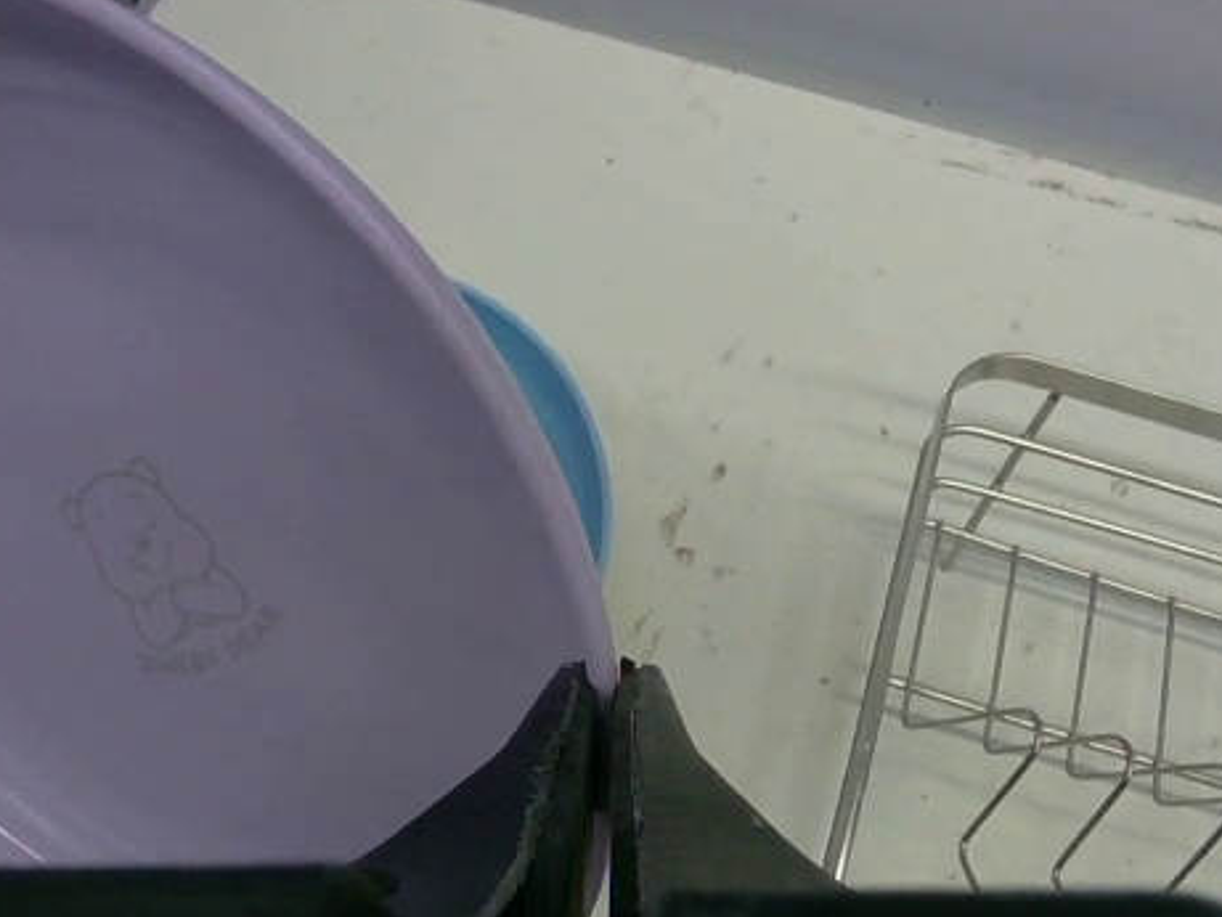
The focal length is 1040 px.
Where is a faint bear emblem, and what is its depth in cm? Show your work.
Pixel: (152, 549)
Edges: (102, 476), (200, 627)
Span in pixels = √((200 - 102)² + (627 - 476)²) = 180 px
Real span ≈ 3.3 cm
Distance = focal length · real span / span in pixels = 1040 · 3.3 / 180 = 19.1 cm
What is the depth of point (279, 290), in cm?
14.9
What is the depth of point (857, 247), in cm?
45.0
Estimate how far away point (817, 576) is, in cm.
39.4
